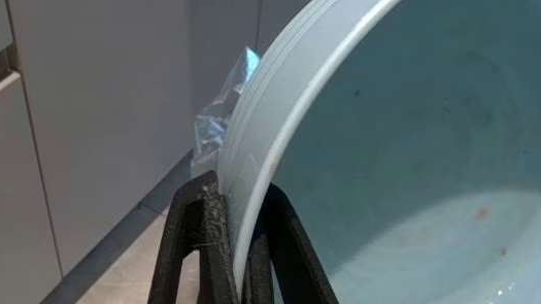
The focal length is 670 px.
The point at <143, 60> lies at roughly 78.1 centimetres from the camera.
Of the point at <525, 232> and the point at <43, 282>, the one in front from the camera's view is the point at <525, 232>.
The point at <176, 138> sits 93.7 centimetres from the camera.
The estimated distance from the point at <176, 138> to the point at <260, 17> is 23.4 centimetres.
